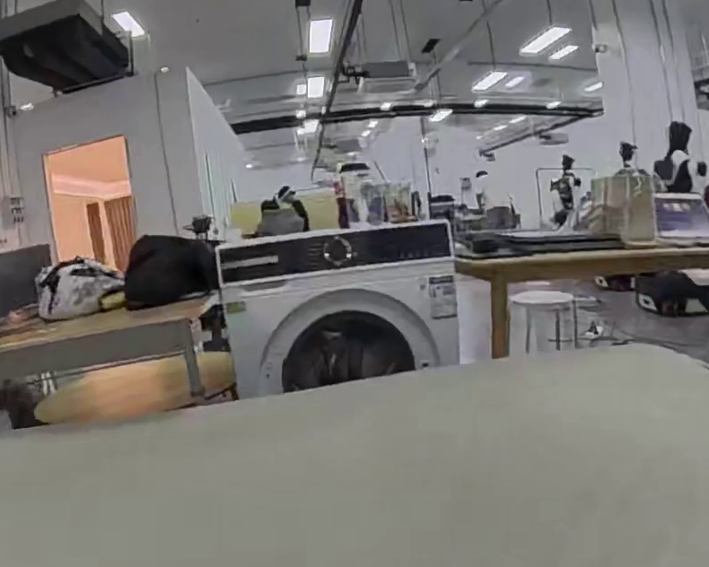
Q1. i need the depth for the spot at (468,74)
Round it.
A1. 8.2 metres

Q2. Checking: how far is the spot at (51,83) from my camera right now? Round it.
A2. 5.1 metres

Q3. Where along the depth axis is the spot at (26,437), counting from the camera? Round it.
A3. 0.8 metres

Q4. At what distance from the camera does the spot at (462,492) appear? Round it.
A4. 0.5 metres

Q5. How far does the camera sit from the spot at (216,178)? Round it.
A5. 6.9 metres

